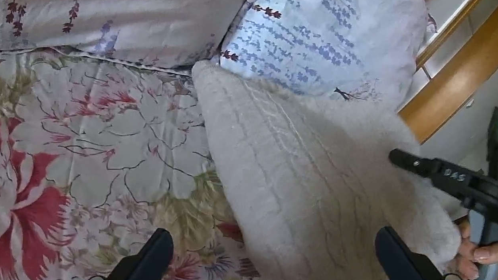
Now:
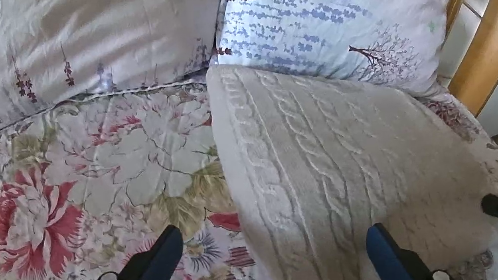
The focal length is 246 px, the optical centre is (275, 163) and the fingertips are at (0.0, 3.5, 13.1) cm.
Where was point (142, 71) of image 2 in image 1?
[149, 47]
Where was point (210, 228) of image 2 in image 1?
[219, 237]
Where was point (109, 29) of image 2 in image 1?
out of view
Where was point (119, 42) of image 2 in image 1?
[146, 6]
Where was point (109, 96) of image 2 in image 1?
[98, 60]
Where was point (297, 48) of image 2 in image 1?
[296, 76]
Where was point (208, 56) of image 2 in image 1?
[211, 54]
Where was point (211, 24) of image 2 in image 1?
[227, 25]
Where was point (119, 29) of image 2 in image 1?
out of view
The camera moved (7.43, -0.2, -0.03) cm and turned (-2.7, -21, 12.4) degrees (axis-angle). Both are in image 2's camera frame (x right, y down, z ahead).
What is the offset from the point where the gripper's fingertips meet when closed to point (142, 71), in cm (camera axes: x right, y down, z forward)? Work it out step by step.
Match in image 1: (149, 47)
Lens distortion: large, but it mostly cancels out here
Corrected for the turn = (149, 47) rotated by (2.7, 21, -12.4) degrees = (227, 65)
Parallax in x = 227 − 142 = 85 px
Pixels from centre = 227 − 275 = -48 px
Depth = (focal length × move right − pixels from centre × move ahead) ÷ parallax = (246 × 7.43 − (-48) × (-0.03)) ÷ 85 = (1827.78 − 1.44) ÷ 85 = 1826.34 ÷ 85 = 21.5 cm
Right of the camera ≈ -13.7 cm
Down from the camera ≈ -9.5 cm
From the fingertips = (right, down, depth) − fingertips = (-13.7, -9.5, 21.5) − (0.0, 3.5, 13.1) = (-13.7, -13.0, 8.4) cm
Is that point where the fingertips would close? no
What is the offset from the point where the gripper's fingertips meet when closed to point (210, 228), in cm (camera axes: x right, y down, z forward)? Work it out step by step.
Match in image 1: (219, 237)
Lens distortion: small
Corrected for the turn = (219, 237) rotated by (2.7, 21, -12.4) degrees = (326, 225)
Parallax in x = 326 − 210 = 116 px
Pixels from centre = 326 − 275 = 51 px
Depth = (focal length × move right − pixels from centre × move ahead) ÷ parallax = (246 × 7.43 − 51 × (-0.03)) ÷ 116 = (1827.78 − (-1.53)) ÷ 116 = 1829.31 ÷ 116 = 15.8 cm
Right of the camera ≈ -4.4 cm
Down from the camera ≈ 4.4 cm
From the fingertips = (right, down, depth) − fingertips = (-4.4, 4.4, 15.8) − (0.0, 3.5, 13.1) = (-4.4, 0.9, 2.7) cm
Is that point where the fingertips would close? no
